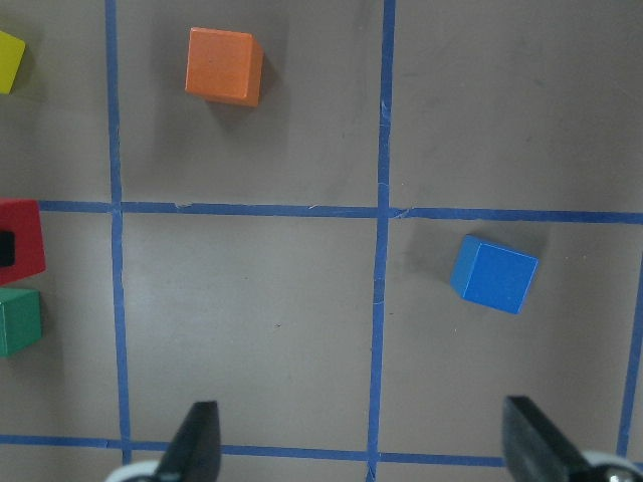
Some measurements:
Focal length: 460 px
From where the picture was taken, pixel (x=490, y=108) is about 40.4 centimetres away.
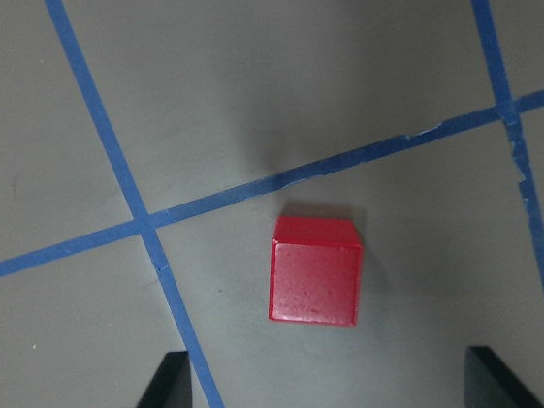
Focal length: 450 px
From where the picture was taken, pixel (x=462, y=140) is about 26.2 centimetres away.
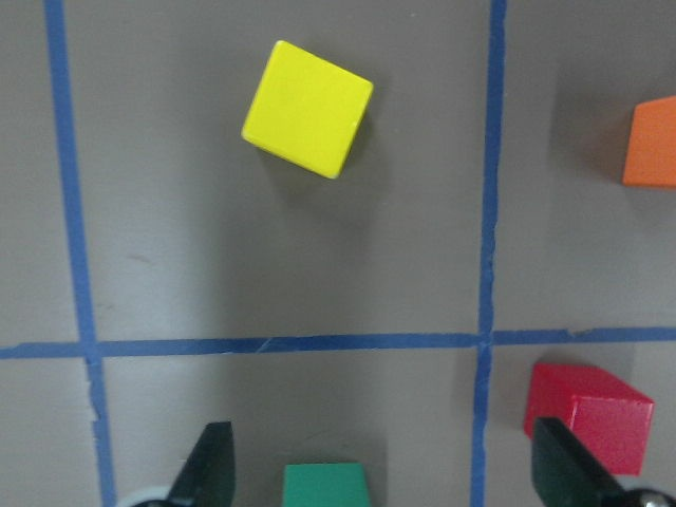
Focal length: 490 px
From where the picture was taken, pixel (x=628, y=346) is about 34.2 centimetres away.
